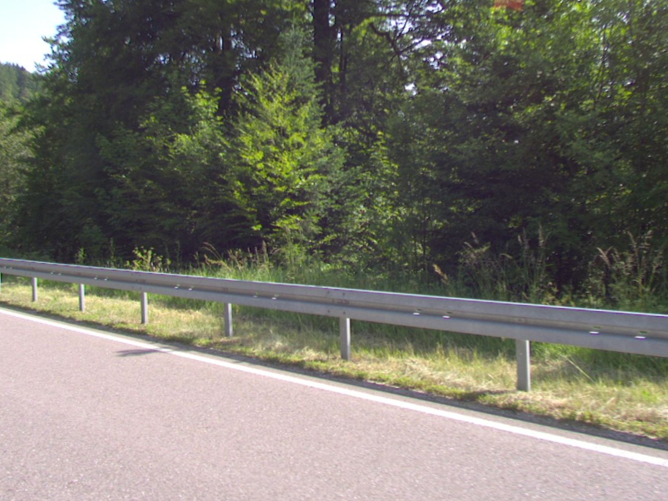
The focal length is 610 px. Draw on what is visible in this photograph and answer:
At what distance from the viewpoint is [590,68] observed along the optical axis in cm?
957

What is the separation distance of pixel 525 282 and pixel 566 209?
1.67 metres

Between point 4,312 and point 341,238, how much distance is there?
27.1 ft

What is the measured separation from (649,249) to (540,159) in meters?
2.08

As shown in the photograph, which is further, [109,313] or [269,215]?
[269,215]

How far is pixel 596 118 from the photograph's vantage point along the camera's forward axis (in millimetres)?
8997

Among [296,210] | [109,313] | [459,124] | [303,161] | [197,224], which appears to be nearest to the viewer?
[109,313]

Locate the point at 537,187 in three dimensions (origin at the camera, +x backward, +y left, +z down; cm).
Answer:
(-1112, -361, -110)

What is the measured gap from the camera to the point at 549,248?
32.5ft

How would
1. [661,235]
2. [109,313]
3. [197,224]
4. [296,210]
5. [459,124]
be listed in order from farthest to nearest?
[197,224] > [296,210] > [459,124] > [109,313] > [661,235]

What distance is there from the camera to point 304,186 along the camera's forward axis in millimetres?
14911

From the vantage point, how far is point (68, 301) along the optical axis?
1238 centimetres

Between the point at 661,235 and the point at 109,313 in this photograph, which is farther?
the point at 109,313

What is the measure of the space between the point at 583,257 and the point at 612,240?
3.88 ft

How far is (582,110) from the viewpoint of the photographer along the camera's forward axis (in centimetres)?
1098

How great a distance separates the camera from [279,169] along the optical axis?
618 inches

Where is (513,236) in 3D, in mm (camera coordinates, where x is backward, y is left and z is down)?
(-10986, -3138, -242)

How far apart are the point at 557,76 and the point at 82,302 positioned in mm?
9730

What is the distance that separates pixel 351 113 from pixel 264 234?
1082 centimetres

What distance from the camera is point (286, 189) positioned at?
46.4ft

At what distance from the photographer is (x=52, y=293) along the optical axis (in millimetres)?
13990

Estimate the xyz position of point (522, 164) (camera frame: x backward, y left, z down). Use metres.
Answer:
(-9.87, -2.99, -1.34)

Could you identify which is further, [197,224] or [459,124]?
[197,224]
